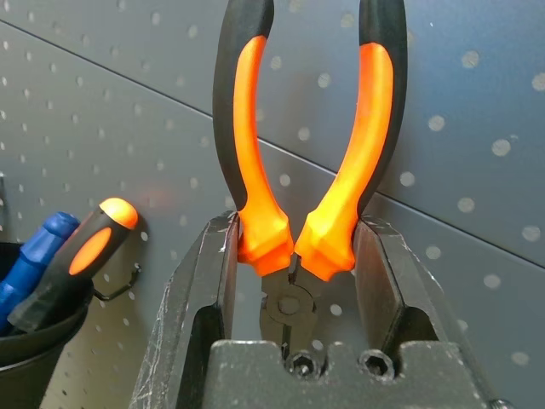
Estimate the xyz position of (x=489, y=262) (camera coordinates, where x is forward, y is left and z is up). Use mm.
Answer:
(135, -89, -22)

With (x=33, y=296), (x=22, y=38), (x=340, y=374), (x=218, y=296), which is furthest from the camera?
(x=22, y=38)

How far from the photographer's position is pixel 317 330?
17.5cm

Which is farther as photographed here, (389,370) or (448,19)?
(448,19)

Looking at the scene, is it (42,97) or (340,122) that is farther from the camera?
(42,97)

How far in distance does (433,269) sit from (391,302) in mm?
59

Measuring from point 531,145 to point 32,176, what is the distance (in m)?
0.312

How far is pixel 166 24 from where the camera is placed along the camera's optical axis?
0.595 feet

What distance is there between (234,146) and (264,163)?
0.150 ft

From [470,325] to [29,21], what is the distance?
0.316 meters

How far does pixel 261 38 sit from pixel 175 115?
89 millimetres

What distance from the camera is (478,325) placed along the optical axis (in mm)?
141

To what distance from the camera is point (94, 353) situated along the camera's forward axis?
0.274 metres

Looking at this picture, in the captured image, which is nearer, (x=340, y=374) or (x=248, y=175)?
(x=340, y=374)

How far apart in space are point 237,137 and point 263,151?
0.151ft

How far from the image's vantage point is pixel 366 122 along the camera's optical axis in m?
0.123

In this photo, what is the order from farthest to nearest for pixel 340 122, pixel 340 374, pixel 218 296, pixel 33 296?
pixel 33 296, pixel 340 122, pixel 218 296, pixel 340 374

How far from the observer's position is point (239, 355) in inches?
2.72

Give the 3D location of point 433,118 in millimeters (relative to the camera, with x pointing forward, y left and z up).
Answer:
(134, -66, 35)

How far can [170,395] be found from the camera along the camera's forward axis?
68 mm

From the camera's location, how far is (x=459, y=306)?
0.469 ft

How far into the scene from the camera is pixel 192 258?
0.364 ft

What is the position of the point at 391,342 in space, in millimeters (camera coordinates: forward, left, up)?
(98, -36, -40)
